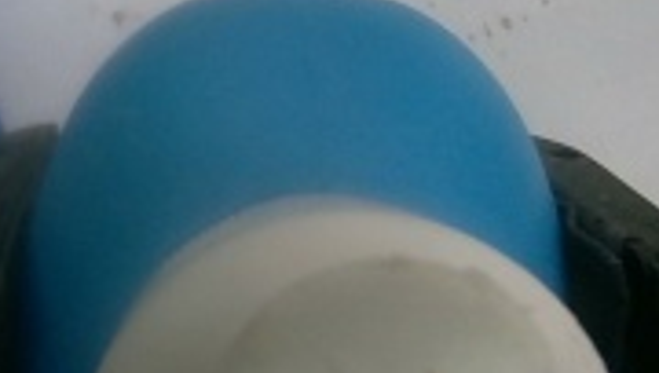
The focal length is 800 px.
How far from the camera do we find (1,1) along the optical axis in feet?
1.217

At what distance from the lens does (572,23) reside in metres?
0.426

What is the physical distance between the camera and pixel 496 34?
1.374ft

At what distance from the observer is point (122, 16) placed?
1.257ft

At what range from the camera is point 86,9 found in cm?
37.9

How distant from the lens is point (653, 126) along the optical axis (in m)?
0.438

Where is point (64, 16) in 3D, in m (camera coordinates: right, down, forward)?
(-0.132, -0.085, 0.378)

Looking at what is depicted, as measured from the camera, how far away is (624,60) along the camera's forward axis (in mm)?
432

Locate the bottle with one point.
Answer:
(276, 129)

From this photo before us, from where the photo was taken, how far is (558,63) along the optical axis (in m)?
0.426
